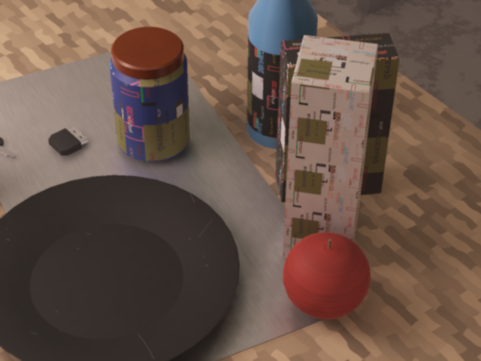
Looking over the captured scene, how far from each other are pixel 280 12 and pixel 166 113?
0.500 ft

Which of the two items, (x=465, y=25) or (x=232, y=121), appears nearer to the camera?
(x=232, y=121)

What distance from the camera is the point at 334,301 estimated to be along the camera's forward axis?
90.7cm

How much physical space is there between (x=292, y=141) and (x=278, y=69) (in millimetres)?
164

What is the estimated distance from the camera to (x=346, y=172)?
2.996ft

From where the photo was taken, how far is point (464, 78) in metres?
2.605

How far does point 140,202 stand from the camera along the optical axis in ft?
3.408

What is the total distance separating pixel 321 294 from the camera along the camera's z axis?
90.4 cm

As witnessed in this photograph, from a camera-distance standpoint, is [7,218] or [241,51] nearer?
[7,218]

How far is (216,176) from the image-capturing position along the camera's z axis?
1.085 m

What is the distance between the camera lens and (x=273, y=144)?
1.115 meters

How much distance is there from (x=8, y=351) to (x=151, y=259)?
0.166m

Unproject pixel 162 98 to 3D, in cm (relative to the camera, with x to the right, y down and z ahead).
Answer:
(-7.6, -8.1, 103.8)

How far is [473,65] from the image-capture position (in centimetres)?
264.5

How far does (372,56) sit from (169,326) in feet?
0.961

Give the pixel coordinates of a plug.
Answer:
(67, 141)

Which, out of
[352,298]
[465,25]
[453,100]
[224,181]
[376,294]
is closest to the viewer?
[352,298]

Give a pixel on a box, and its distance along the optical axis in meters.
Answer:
(328, 137), 0.890 meters

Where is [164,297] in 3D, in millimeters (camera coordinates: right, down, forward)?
(-69, 106, 962)
